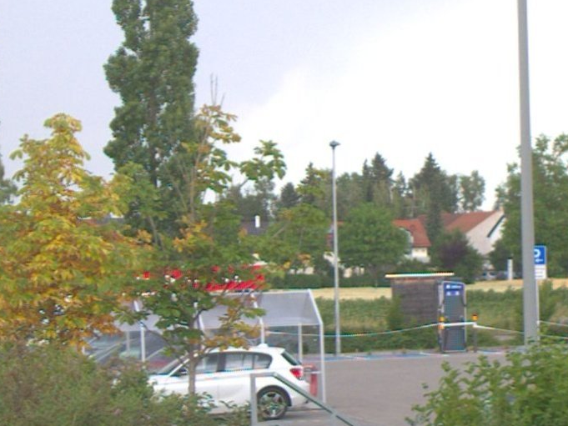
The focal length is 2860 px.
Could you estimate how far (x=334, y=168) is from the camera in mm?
30184

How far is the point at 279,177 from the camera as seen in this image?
29.8 m

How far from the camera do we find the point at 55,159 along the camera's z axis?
4273 cm

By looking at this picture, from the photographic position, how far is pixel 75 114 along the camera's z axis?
4252 cm
